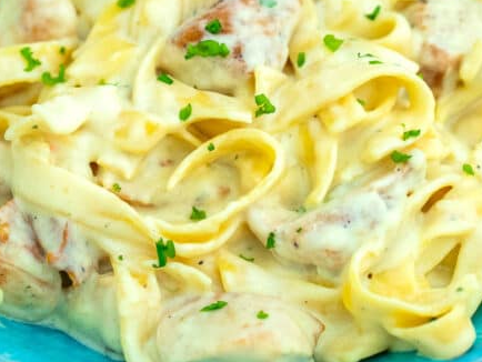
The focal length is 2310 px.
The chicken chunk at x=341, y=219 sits 60.0 centimeters from the camera.
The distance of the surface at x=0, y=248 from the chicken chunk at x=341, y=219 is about 8.9 centimeters.
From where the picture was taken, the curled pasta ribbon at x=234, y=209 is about 60.6 centimeters away.
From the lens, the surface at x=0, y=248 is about 60.2 centimeters away.
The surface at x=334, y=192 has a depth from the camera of 61.1 centimeters.
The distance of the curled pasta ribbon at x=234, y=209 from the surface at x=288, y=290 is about 2.5 centimeters.
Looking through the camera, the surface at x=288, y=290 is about 60.2 centimeters away.
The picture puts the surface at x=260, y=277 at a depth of 60.6 centimeters.
